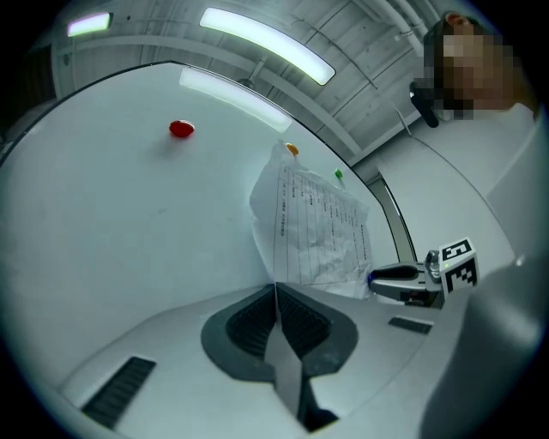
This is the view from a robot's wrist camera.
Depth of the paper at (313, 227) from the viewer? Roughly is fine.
18 cm
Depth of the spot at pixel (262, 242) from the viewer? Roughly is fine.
13 cm
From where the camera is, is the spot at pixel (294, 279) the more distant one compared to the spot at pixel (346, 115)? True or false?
false
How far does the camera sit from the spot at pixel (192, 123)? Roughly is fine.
14 cm
